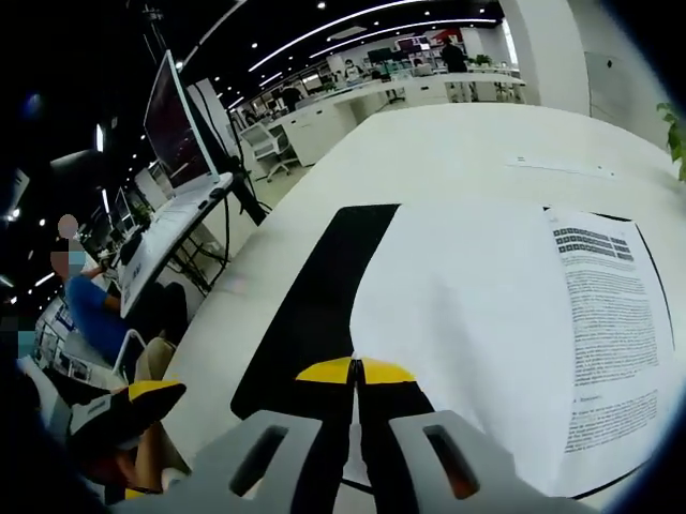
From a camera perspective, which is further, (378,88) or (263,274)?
(378,88)

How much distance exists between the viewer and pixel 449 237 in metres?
0.229

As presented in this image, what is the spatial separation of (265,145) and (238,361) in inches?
120.50

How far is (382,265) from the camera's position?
0.791 feet

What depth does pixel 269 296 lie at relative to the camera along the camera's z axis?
27.4cm

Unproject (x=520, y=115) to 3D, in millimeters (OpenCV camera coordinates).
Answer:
(527, -464, 443)

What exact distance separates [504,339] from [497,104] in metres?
0.891

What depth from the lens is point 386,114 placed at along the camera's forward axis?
2.537 feet

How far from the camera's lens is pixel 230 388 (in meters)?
0.196

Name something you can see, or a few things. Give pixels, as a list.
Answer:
- person [90, 304]

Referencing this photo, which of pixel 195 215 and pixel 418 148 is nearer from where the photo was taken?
pixel 195 215

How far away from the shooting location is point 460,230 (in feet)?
0.751

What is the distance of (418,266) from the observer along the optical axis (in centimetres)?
22.0

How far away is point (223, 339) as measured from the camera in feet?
0.820

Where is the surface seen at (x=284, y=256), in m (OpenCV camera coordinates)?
(-0.098, -0.010, 0.321)

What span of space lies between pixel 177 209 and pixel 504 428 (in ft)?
1.680

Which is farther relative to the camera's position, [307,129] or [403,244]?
[307,129]

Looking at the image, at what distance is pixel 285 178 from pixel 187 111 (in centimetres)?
270.9
